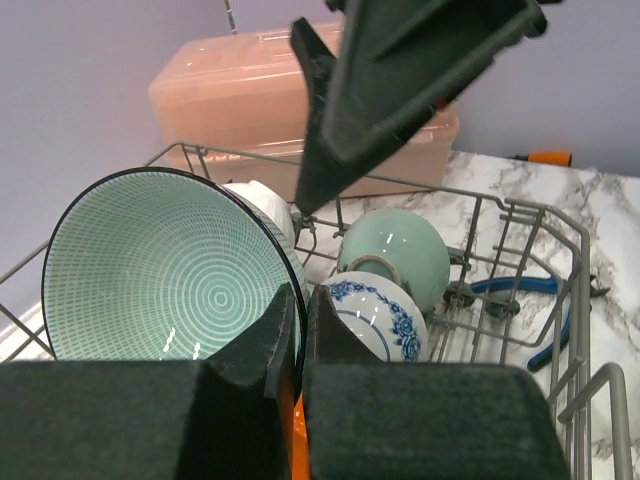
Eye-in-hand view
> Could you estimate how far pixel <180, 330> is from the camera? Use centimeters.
Around 17.4 centimeters.
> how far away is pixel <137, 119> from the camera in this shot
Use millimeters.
I'd say 635 millimeters.
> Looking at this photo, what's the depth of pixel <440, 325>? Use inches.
Somewhere near 17.6 inches.
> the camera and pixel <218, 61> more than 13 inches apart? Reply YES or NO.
YES
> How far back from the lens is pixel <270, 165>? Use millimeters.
Somewhere near 565 millimeters.
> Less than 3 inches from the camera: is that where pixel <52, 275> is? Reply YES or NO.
NO
